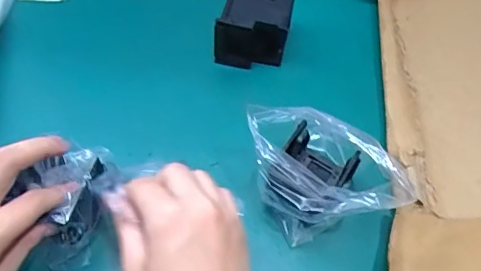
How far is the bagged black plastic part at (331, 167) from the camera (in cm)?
40.6
